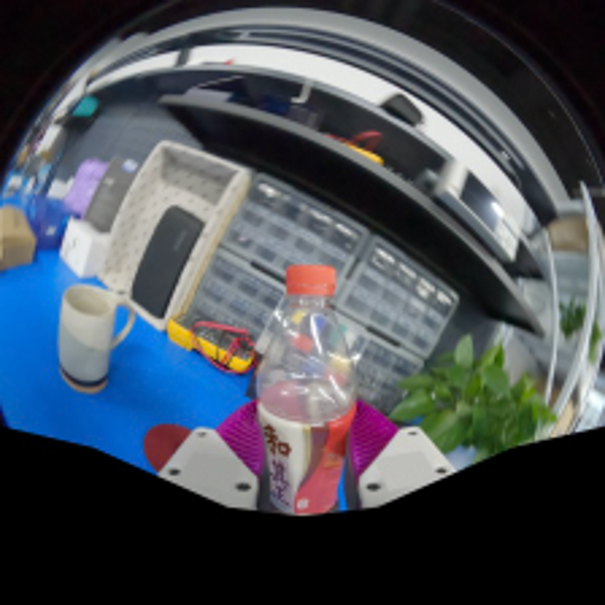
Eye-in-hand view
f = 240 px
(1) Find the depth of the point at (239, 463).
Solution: 71 mm
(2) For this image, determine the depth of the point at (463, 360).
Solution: 376 mm
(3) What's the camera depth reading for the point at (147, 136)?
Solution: 574 mm
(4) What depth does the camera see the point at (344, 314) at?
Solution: 511 mm
